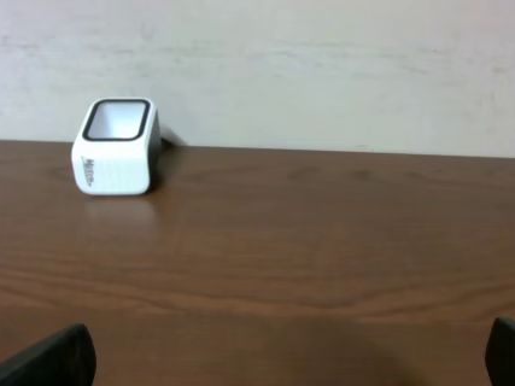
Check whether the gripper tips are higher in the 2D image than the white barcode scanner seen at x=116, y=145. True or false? false
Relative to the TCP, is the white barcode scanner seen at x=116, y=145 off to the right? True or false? false
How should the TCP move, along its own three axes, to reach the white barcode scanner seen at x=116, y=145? left by 7.7 inches, then down by 1.7 inches, then forward by 14.6 inches
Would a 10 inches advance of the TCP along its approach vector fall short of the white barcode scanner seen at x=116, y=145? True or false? true
